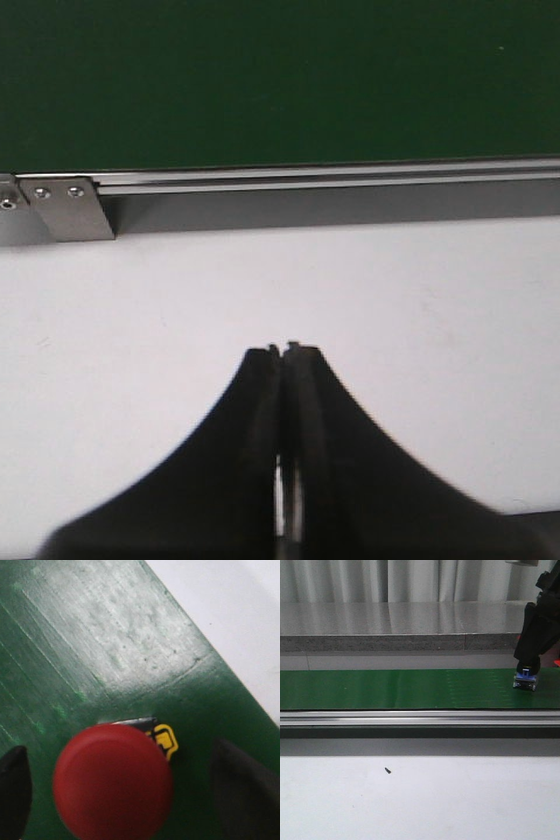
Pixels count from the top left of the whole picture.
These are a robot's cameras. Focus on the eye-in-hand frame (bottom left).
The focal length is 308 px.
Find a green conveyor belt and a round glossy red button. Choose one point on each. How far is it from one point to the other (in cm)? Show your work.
Green conveyor belt: pixel (44, 652), depth: about 17.6 cm
Round glossy red button: pixel (113, 779), depth: about 11.7 cm
Difference in the image plane: about 6.7 cm
Depth difference = 17.6 - 11.7 = 5.9 cm
Straight-line distance = sqrt(difference in the image plane^2 + depth difference^2) = sqrt(6.7^2 + 5.9^2) = 8.9 cm
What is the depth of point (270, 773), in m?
0.09
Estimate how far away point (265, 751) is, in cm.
16.2
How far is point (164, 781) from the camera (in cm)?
12.0
